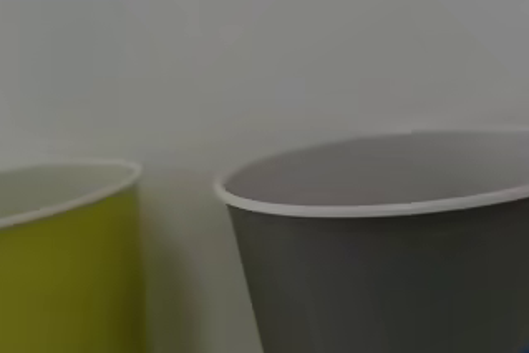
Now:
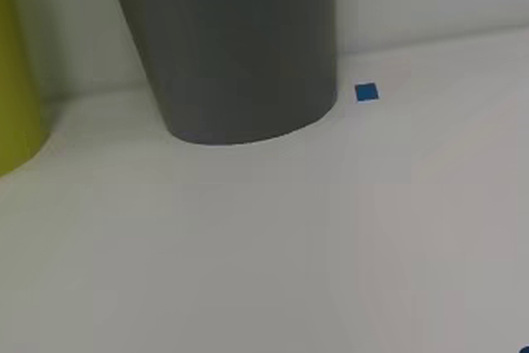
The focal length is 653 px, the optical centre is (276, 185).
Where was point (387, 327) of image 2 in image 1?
out of view
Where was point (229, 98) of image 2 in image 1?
out of view
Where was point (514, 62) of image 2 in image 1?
out of view
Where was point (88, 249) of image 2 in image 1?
out of view
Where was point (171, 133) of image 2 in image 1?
out of view
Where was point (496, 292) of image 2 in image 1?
out of view
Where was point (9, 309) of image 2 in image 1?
out of view
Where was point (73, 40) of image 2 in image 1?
out of view
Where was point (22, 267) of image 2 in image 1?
out of view
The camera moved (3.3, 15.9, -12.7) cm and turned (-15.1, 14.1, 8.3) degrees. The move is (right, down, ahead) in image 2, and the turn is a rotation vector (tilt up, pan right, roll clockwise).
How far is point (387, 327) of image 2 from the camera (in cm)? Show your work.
In image 1: out of view, so can't triangulate
Depth by eye: about 31.7 cm
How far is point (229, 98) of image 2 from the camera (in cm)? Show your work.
In image 1: out of view, so can't triangulate
Depth by eye: about 50.6 cm
